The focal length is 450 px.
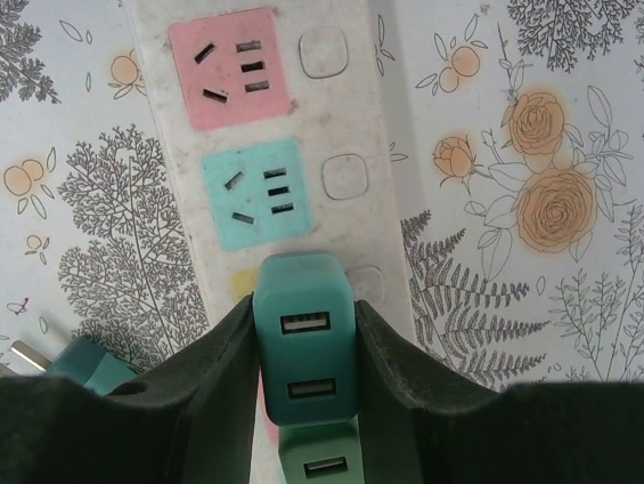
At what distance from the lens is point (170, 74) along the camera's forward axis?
144mm

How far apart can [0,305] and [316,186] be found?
14.0 centimetres

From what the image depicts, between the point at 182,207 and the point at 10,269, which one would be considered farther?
the point at 10,269

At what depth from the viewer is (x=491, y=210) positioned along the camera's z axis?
0.670 feet

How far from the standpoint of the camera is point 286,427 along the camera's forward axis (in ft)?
0.393

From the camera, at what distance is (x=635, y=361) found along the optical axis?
23.5 cm

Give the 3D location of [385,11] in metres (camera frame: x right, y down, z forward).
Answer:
(0.025, -0.091, 0.179)

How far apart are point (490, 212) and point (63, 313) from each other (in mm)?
191

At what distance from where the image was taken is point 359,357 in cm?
12.3

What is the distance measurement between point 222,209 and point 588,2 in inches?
6.88

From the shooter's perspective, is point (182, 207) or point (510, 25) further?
point (510, 25)

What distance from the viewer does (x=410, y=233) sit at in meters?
0.201

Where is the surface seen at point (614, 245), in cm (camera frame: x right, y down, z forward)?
(14.2, 0.2, 21.8)

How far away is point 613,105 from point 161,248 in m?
0.208

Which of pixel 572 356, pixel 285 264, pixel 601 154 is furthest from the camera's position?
pixel 572 356

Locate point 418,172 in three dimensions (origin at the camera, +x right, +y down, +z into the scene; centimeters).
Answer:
(4.2, -3.0, 19.5)

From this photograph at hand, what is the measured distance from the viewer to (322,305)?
114mm

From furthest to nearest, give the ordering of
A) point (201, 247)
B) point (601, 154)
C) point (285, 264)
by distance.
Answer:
point (601, 154), point (201, 247), point (285, 264)

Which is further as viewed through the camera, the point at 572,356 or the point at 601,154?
the point at 572,356

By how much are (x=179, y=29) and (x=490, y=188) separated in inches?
5.58

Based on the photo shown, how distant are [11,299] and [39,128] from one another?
0.071 m

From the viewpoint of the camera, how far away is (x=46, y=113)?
167 mm

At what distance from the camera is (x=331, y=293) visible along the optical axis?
11.4 centimetres
